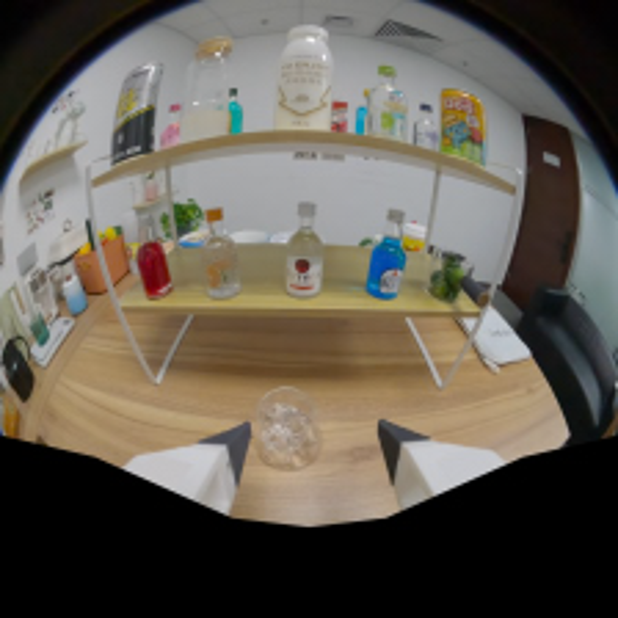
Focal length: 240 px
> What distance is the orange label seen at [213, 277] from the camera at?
9.2 in
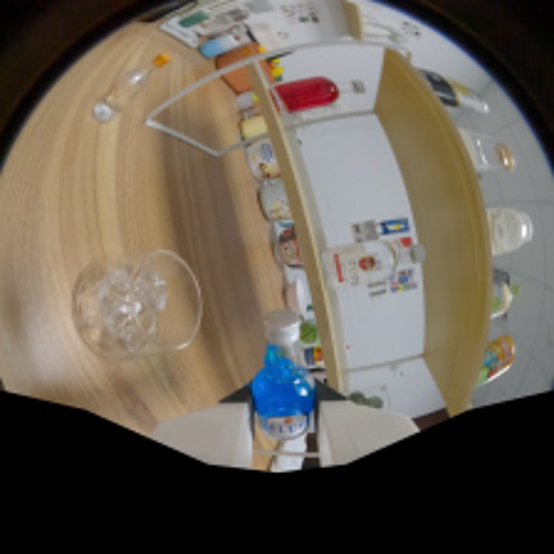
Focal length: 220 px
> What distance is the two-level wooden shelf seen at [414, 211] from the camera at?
11.3 in
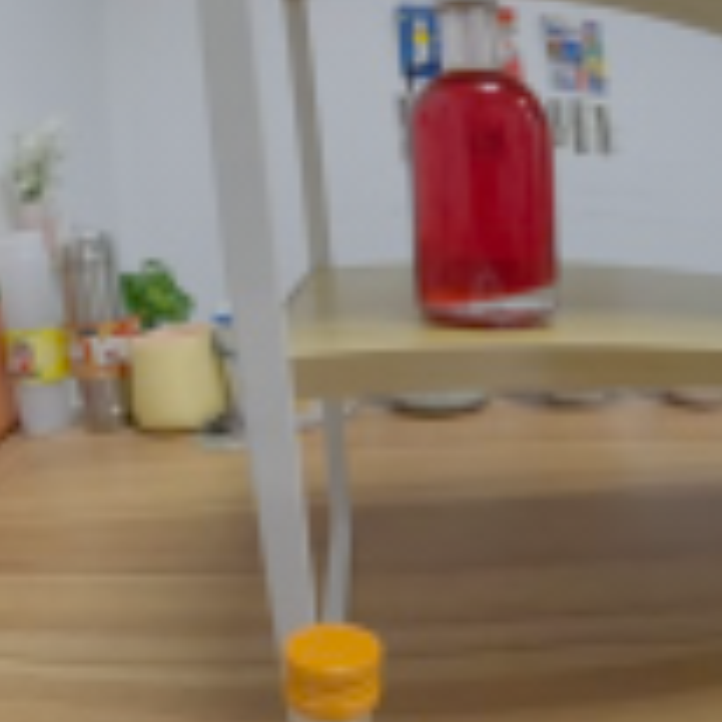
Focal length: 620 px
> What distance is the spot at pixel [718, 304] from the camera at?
8.1 in
